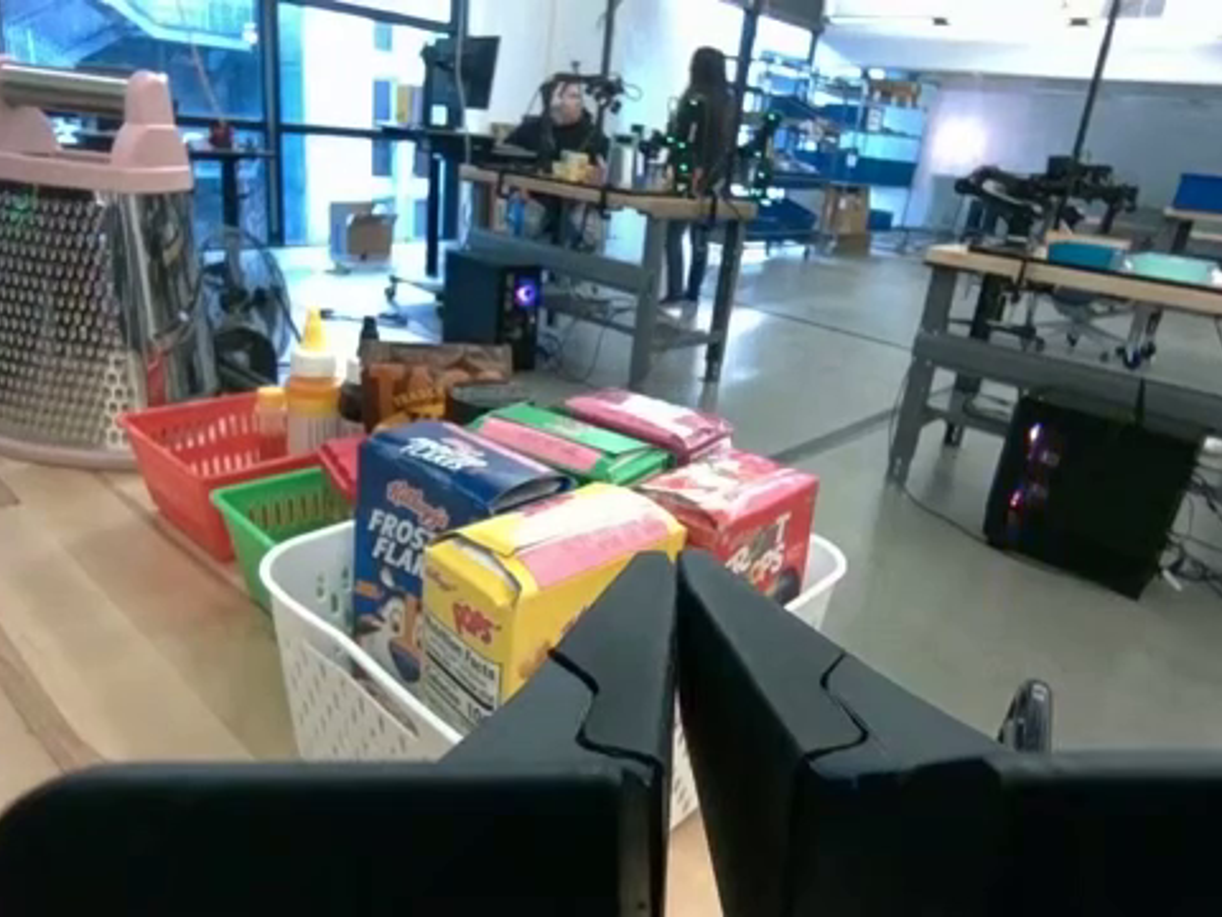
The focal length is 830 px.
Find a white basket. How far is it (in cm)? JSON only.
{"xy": [365, 722], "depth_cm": 25.4}
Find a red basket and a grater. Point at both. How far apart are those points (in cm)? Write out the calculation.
Red basket: at (194, 441), depth ≈ 49.3 cm
Grater: at (98, 347), depth ≈ 53.1 cm
Difference across the image ≈ 10.4 cm
Depth difference = 53.1 − 49.3 = 3.8 cm
Total distance = √(difference across the image² + depth difference²) = √(10.4² + 3.8²) = 11.1 cm
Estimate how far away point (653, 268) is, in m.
2.483
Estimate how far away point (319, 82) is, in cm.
346.1
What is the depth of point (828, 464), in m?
2.456
